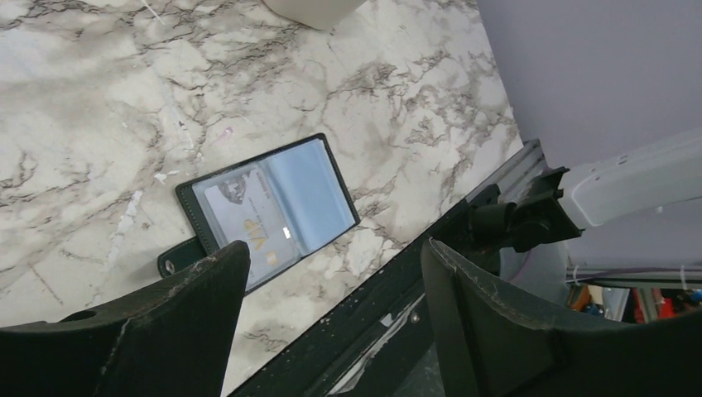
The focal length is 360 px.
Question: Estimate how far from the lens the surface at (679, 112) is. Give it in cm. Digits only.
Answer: 55.5

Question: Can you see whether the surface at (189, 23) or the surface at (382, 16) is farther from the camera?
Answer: surface at (382, 16)

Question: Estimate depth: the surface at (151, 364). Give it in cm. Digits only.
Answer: 7.4

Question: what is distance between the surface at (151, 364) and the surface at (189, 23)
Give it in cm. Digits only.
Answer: 30.5

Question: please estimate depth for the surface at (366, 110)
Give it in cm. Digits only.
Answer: 42.3

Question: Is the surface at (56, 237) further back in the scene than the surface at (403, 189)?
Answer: No

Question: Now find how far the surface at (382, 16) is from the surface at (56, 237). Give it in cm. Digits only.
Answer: 42.2

